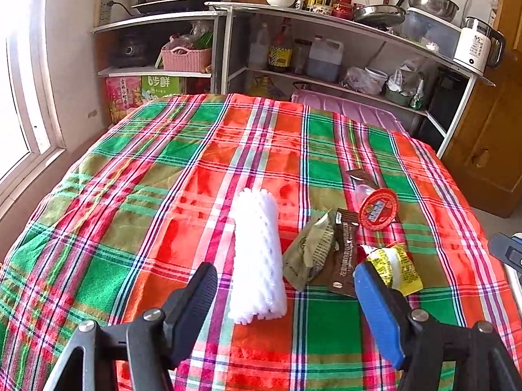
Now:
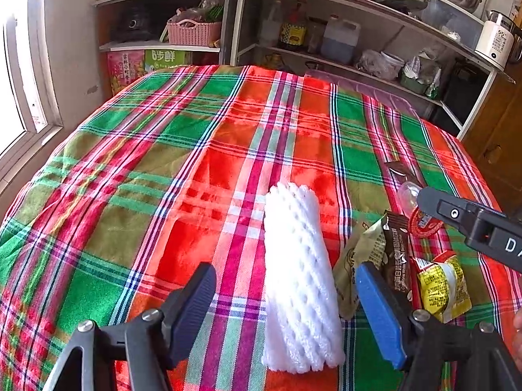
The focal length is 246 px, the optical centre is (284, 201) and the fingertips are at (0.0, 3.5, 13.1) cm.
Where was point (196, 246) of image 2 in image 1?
[186, 238]
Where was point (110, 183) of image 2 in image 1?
[120, 193]
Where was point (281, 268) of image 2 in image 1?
[246, 252]
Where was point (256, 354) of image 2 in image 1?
[226, 313]
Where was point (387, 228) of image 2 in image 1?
[339, 222]
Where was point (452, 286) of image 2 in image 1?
[396, 266]
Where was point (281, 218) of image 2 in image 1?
[246, 217]
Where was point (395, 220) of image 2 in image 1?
[347, 216]
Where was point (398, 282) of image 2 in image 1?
[345, 263]
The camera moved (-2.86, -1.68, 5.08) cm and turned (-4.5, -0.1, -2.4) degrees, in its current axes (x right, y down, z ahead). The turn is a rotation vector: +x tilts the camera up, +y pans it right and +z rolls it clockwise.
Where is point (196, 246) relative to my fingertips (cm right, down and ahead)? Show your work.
In image 1: (186, 238)
Lens distortion: small
With the camera's turn undone = (186, 238) rotated by (4.5, 0.1, 2.4) degrees = (186, 214)
Shift in y = 214 - 246 = -32 px
Pixels from centre = 214 - 201 = 13 px
Depth = (focal length * move down - pixels from centre * move ahead) / shift = (246 * (-1.68) - 13 * 5.08) / (-32) = (-413.28 - 66.04) / (-32) = -479.32 / (-32) = 15.0 cm
Right of the camera ~ -5.7 cm
Down from the camera ~ 2.9 cm
From the fingertips = (right, down, depth) - fingertips = (-5.7, 2.9, 15.0) - (0.0, 3.5, 13.1) = (-5.7, -0.6, 1.9) cm
Between the fingers? no
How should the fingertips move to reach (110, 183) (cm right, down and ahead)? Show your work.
In image 1: (120, 193)
Lens distortion: too large to triangulate
Depth ~ 16.4 cm
Right of the camera ~ -14.3 cm
Down from the camera ~ -1.5 cm
From the fingertips = (right, down, depth) - fingertips = (-14.3, -1.5, 16.4) - (0.0, 3.5, 13.1) = (-14.3, -5.0, 3.3) cm
Between the fingers? no
